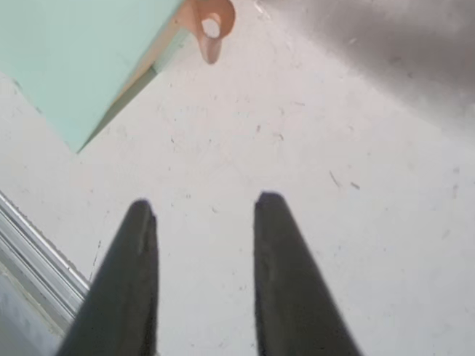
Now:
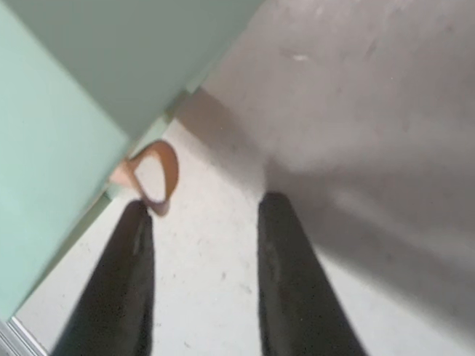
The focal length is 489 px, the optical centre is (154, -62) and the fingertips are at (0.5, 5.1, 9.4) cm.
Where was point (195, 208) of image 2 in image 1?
[238, 67]
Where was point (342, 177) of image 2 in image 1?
[377, 6]
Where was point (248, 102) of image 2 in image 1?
out of view
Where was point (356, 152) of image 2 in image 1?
out of view
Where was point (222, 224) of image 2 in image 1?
[262, 77]
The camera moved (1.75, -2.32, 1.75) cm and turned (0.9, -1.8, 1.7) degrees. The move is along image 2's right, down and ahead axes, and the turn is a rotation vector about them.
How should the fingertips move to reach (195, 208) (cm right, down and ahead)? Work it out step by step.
Same point in image 1: (238, 67)
Lens distortion: small
Corrected for the turn = (238, 67) rotated by (-0.9, 1.8, -1.7) degrees = (258, 73)
Parallax in y = 73 − 208 = -135 px
Pixels from centre = 73 − (-62) = 135 px
Depth = (focal length × move down − pixels from centre × move ahead) / parallax = (489 × (-2.32) − 135 × 1.75) / (-135) = (-1134.48 − 236.25) / (-135) = -1370.73 / (-135) = 10.2 cm
Right of the camera ≈ 0.8 cm
Down from the camera ≈ 5.3 cm
Offset = (right, down, depth) − fingertips = (0.8, 5.3, 10.2) − (0.5, 5.1, 9.4) = (0.3, 0.2, 0.8) cm
Between the fingers? maybe
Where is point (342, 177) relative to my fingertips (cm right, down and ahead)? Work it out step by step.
Same point in image 1: (377, 6)
Lens distortion: small
Corrected for the turn = (377, 6) rotated by (-0.9, 1.8, -1.7) degrees = (398, 8)
Parallax in y = 8 − 177 = -169 px
Pixels from centre = 8 − (-62) = 70 px
Depth = (focal length × move down − pixels from centre × move ahead) / parallax = (489 × (-2.32) − 70 × 1.75) / (-169) = (-1134.48 − 122.5) / (-169) = -1256.98 / (-169) = 7.4 cm
Right of the camera ≈ 2.8 cm
Down from the camera ≈ 3.4 cm
Offset = (right, down, depth) − fingertips = (2.8, 3.4, 7.4) − (0.5, 5.1, 9.4) = (2.3, -1.7, -2.0) cm
Between the fingers? no
